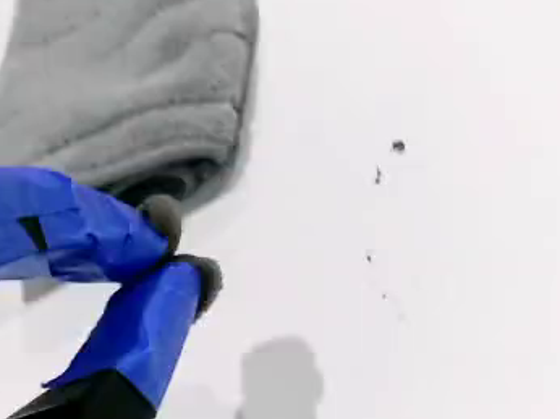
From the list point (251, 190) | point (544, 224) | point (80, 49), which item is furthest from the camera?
point (80, 49)

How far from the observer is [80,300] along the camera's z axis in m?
0.210

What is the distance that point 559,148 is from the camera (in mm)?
149

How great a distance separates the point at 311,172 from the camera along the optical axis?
183 millimetres

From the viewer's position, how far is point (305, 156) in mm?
187

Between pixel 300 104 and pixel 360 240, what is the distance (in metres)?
0.046

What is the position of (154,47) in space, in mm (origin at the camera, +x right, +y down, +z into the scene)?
(-42, -54, 241)

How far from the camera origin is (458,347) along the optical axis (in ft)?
0.473

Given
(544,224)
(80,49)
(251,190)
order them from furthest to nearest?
1. (80,49)
2. (251,190)
3. (544,224)

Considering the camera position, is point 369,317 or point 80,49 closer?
point 369,317

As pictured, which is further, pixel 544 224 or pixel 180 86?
pixel 180 86

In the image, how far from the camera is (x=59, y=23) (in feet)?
0.952

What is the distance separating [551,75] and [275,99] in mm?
73

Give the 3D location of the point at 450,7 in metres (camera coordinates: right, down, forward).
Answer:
(0.041, -0.049, 0.179)

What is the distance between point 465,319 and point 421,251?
1.8 cm

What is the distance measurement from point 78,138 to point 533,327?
0.161 meters

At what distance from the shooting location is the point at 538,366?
13.4 centimetres

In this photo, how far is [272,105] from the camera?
0.200 meters

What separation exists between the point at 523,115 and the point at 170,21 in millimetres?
129

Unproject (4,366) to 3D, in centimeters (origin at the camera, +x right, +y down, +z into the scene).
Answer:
(-8.2, 4.7, 21.7)

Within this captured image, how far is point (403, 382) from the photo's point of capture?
0.148 metres

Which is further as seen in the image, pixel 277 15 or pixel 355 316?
pixel 277 15
